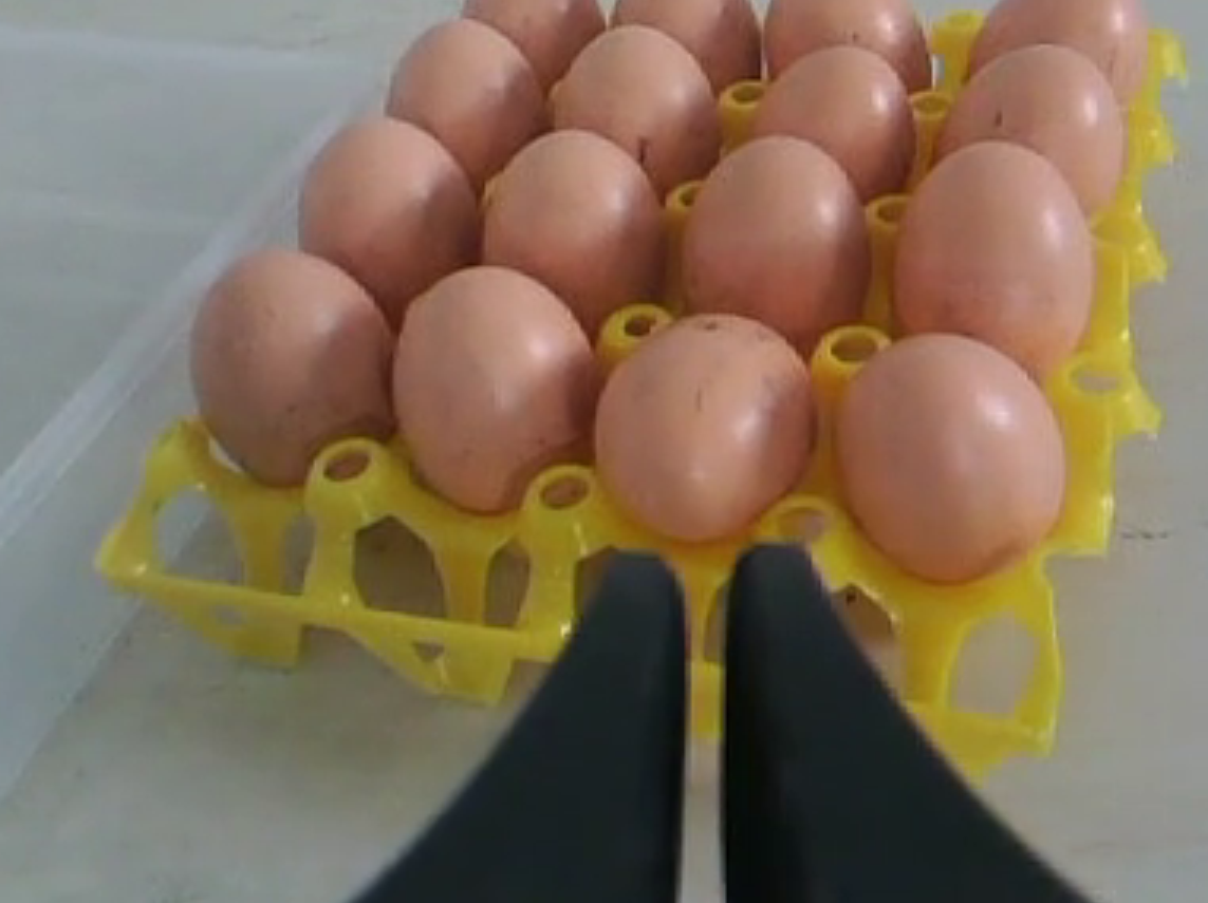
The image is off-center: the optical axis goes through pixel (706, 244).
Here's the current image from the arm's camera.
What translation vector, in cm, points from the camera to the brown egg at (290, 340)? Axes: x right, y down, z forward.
-8.5, 2.0, 31.8

